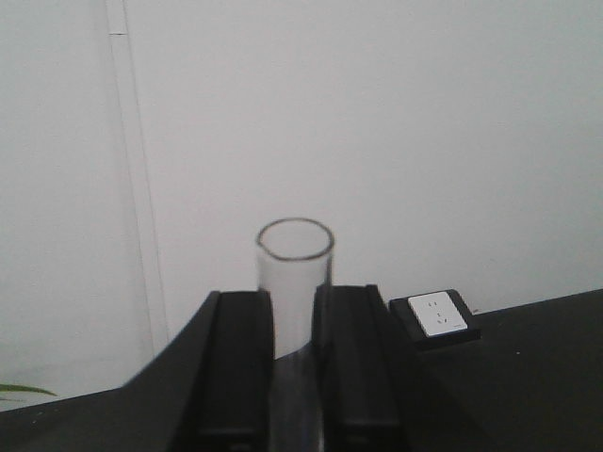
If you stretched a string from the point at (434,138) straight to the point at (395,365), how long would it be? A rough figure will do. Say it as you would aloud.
eighty-three centimetres
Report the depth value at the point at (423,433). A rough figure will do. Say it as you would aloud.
seven centimetres
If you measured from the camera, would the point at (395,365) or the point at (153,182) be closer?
the point at (395,365)
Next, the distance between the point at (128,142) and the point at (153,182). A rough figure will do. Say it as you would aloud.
seven centimetres
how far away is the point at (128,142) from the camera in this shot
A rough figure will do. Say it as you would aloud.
seventy-one centimetres
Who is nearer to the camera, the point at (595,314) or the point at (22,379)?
the point at (22,379)
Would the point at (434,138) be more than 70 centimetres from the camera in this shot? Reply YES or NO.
YES
